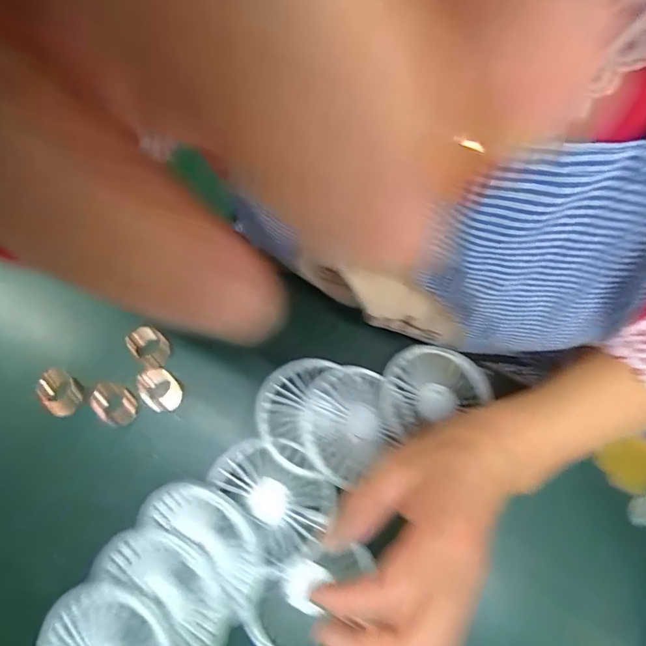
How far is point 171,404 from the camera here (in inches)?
12.77

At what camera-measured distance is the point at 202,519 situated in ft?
0.908

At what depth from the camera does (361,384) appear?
32.1 cm

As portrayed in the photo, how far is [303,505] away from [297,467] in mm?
27

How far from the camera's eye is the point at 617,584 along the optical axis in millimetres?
588

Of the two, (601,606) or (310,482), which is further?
(601,606)

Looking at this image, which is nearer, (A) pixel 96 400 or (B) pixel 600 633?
(A) pixel 96 400

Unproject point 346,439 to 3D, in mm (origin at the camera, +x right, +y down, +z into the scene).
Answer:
(17, 83, 299)

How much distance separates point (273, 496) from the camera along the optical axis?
0.294 m

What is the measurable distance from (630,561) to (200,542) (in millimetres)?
633

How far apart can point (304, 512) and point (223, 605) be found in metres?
0.073

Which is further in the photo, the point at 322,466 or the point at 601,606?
the point at 601,606

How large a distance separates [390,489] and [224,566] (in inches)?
4.92

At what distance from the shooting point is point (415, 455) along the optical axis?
241 mm

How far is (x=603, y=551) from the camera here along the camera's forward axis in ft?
2.071

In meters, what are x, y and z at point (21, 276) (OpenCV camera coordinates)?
(-0.521, -0.081, 0.728)

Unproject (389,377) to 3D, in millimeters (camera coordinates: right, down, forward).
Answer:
(50, 41, 317)

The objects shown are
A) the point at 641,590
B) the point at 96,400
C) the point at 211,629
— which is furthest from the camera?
the point at 641,590

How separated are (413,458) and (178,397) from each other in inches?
7.34

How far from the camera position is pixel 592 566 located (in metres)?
0.629

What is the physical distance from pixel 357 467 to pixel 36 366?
2.649 feet

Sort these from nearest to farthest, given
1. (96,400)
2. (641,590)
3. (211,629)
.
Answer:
(211,629) → (96,400) → (641,590)

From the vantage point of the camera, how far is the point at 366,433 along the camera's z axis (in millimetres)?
305
